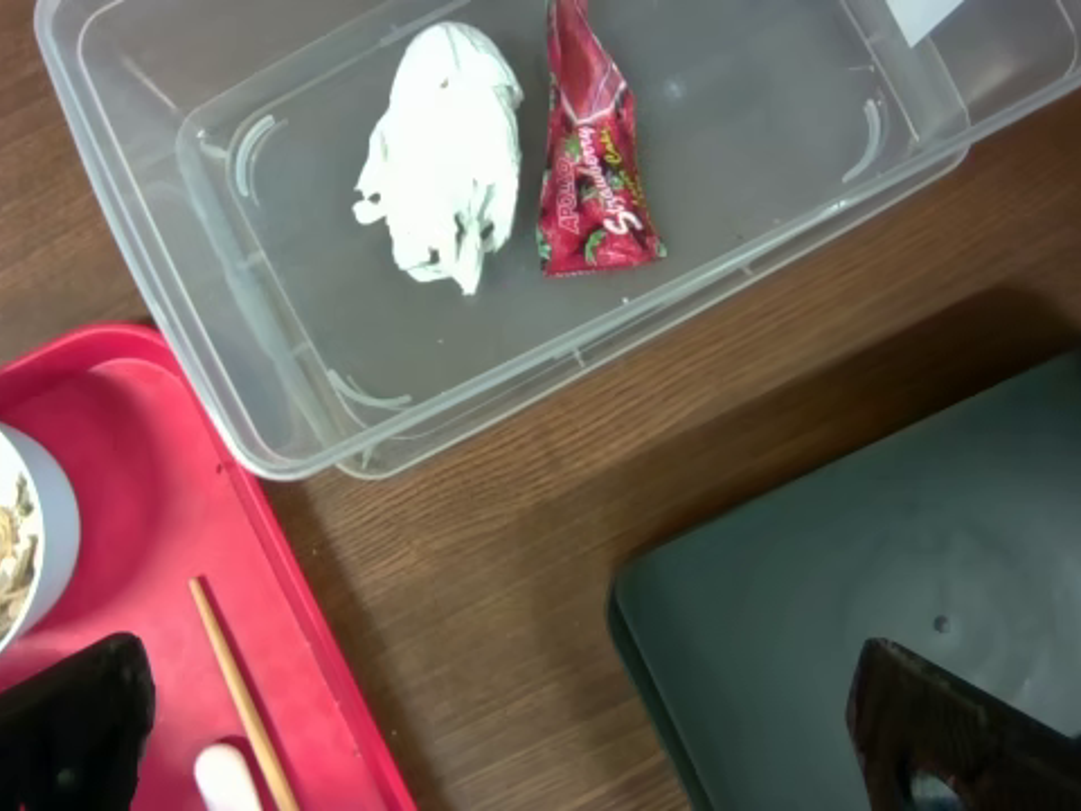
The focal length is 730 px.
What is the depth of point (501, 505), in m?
0.32
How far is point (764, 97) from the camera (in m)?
0.33
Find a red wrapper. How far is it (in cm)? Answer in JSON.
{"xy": [593, 224], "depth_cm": 31.1}
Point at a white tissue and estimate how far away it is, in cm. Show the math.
Position in the image: (444, 154)
Edge pixels: (372, 132), (517, 174)
Size in the image = √((517 - 372)² + (174 - 132)²) = 151 px
Actual size ≈ 6.3 cm
Depth = focal length · actual size / size in the image = 730 · 6.3 / 151 = 30.5 cm
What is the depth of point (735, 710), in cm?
31.5
